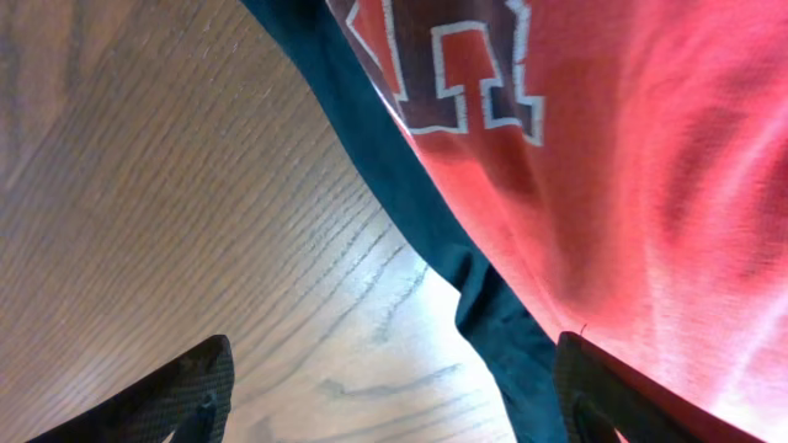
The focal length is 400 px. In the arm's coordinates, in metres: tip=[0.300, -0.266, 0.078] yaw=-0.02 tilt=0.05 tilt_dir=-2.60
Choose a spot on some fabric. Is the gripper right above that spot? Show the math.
Fabric: at (496, 325)
Where the gripper would land: (397, 247)
Error right in the image: about 0.038 m
Error up in the image: about -0.028 m
Image right, in the arm's axes = (cos(yaw), sin(yaw)) = (cos(-0.02), sin(-0.02)) = (1.000, -0.020)
Image up, in the arm's axes = (-sin(yaw), cos(yaw)) = (0.020, 1.000)
Move = error right * image right + error up * image up = 0.038 * (1.000, -0.020) + (-0.028) * (0.020, 1.000) = (0.037, -0.029) m
Goal = tip + move = (0.300, -0.266) + (0.037, -0.029) = (0.337, -0.295) m
Distance to move = sqrt(0.037^2 + (-0.029)^2) = 0.047 m
Lined up (within 0.02 m)? 0.047 >= 0.02, so no
